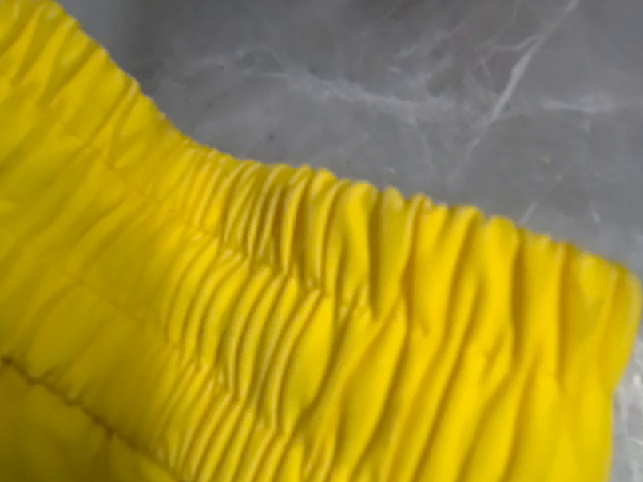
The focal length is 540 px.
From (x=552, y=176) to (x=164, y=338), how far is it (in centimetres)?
8.5

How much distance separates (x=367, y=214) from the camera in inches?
3.68

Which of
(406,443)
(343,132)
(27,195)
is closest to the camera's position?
(406,443)

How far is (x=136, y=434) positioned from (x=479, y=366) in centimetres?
5.6

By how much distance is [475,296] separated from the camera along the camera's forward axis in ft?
0.280

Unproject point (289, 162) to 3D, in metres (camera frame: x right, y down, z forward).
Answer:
(-0.007, -0.016, 0.121)

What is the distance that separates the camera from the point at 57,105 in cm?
10.9

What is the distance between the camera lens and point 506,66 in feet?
0.410

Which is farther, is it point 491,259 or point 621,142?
point 621,142

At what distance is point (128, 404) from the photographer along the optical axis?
0.089 m

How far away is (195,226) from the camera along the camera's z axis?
4.01 inches

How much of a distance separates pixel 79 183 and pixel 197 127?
0.032 meters

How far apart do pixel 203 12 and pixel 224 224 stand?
6.3 cm

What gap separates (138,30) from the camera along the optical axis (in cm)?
13.7

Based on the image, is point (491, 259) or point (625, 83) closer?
point (491, 259)

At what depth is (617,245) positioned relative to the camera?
4.27 inches

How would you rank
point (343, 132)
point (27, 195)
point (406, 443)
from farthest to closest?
1. point (343, 132)
2. point (27, 195)
3. point (406, 443)

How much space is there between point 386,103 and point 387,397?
6.8cm

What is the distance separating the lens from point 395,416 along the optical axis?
0.259ft

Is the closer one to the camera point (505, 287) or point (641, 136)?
point (505, 287)

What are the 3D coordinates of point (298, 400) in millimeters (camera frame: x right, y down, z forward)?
(-4, 24, 83)

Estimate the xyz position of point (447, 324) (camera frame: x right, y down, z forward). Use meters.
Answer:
(0.020, 0.013, 0.084)

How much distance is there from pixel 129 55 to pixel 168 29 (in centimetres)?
1.1
